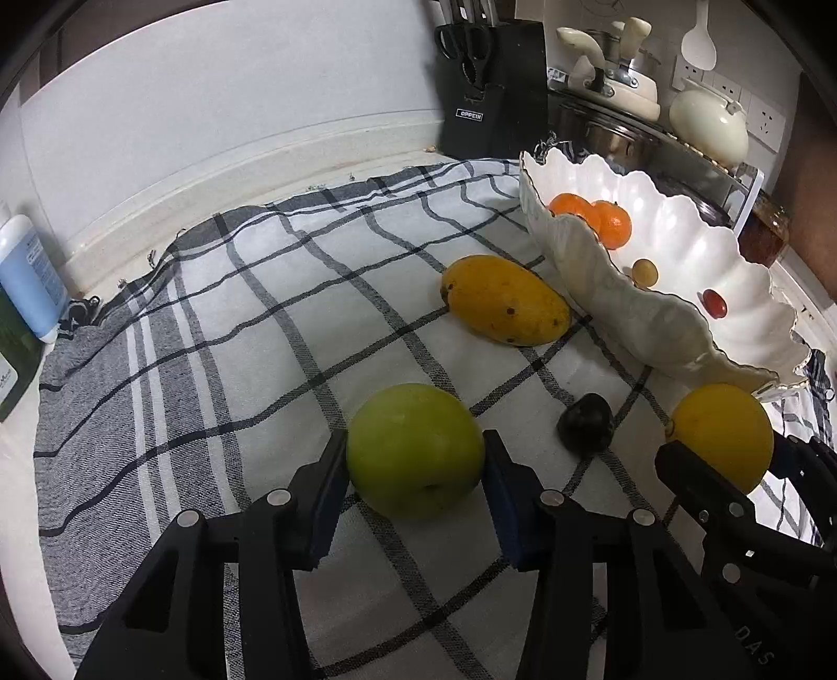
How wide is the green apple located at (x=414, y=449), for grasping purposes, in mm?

I'd estimate 45 mm.

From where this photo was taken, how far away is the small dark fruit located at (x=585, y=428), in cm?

Depth: 12.5 cm.

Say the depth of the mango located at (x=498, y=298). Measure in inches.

Approximately 6.0 in.

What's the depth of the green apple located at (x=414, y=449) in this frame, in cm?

Maybe 9.2 cm.

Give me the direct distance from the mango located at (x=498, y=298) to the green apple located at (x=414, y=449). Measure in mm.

Somewhere around 92 mm.

